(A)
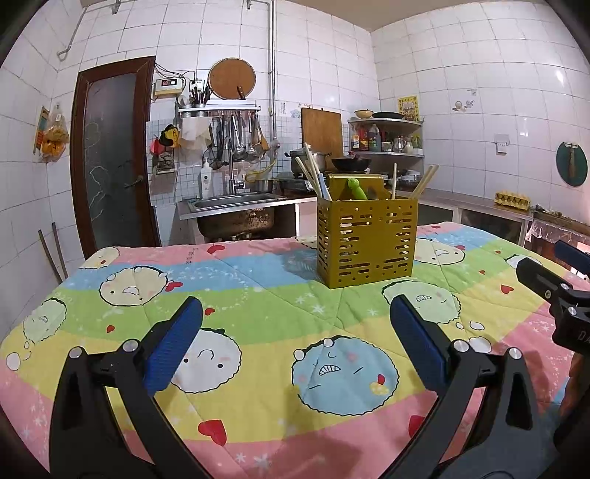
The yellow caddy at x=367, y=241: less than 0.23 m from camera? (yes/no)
No.
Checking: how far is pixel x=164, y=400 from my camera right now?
About 0.13 m.
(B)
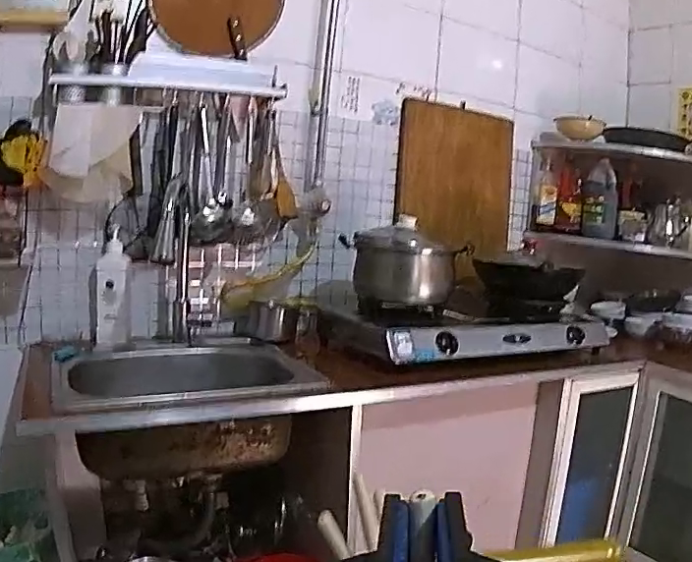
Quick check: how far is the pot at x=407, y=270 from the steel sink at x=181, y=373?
About 0.55 m.
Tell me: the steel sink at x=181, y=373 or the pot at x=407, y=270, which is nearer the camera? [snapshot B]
The steel sink.
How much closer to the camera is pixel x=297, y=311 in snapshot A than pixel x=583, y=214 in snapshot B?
1.70 m.
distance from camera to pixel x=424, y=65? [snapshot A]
About 1.51 m.
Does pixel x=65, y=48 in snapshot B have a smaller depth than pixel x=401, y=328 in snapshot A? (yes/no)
No.
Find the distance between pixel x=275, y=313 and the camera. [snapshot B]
About 1.52 m.
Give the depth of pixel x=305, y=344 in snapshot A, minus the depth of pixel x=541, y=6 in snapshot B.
-1.76 m.
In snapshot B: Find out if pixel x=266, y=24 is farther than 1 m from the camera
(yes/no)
Yes.
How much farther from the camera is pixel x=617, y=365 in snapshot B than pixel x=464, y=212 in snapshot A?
0.28 m.
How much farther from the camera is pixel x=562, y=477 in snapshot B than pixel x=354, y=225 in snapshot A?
1.14 m.
